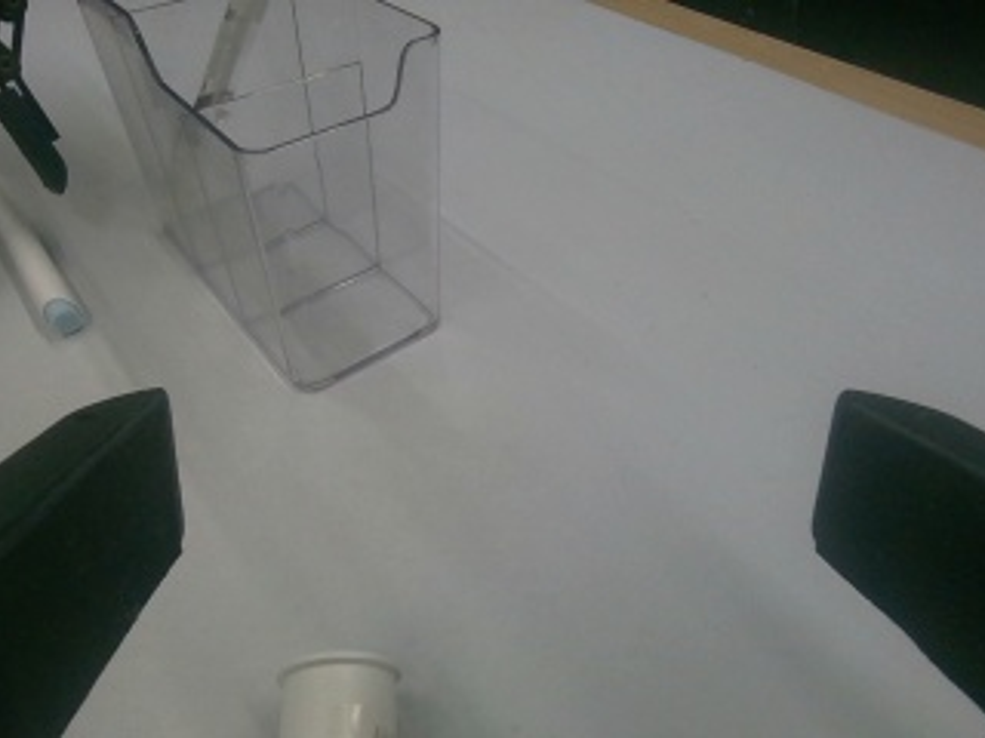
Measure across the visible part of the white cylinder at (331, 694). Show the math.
Actual span ~ 2.4 cm
Endpoints: (281, 694), (398, 694)
Apparent span = 398 - 281 = 117 px
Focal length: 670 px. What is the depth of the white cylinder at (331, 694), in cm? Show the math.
Depth = focal length * actual span / apparent span = 670 * 2.4 / 117 = 13.7 cm
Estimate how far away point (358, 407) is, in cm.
21.7
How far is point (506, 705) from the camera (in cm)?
15.4
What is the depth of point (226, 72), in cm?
23.6
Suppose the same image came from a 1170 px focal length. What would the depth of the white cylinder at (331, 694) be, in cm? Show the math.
Depth = focal length * actual span / apparent span = 1170 * 2.4 / 117 = 24.0 cm
